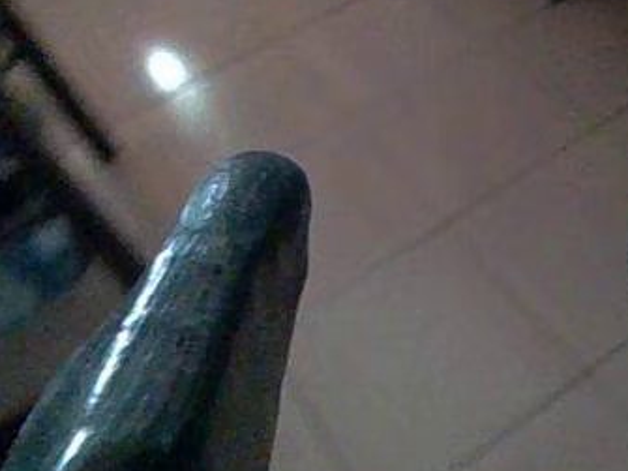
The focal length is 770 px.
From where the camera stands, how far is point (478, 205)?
99.8 cm

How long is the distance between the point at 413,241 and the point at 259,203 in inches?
36.21

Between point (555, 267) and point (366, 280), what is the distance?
0.787 feet

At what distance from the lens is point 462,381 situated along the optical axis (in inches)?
34.40

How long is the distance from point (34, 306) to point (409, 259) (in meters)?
0.507

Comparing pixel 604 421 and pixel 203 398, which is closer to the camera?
pixel 203 398

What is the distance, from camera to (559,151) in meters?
1.014

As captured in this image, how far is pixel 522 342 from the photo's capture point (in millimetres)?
876

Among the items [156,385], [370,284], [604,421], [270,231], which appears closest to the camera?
[156,385]

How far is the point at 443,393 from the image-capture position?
873 millimetres

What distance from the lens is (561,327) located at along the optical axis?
0.871 m

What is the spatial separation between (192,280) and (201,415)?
1.4cm

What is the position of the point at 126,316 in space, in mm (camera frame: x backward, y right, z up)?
(-71, -16, -7)

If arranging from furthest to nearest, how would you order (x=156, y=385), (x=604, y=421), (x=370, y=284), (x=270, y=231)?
(x=370, y=284), (x=604, y=421), (x=270, y=231), (x=156, y=385)

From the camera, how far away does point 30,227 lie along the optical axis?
0.888m

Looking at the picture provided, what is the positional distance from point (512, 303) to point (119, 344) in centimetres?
87.8

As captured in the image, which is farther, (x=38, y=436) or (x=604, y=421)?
(x=604, y=421)

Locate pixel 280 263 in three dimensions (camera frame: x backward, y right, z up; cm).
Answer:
(-8.7, -0.4, -0.3)

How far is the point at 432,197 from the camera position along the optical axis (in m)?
1.030

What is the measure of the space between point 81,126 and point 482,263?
64.0cm

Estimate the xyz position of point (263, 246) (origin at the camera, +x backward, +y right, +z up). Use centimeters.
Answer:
(-8.0, -0.5, -0.1)

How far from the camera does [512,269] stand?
92.9 cm
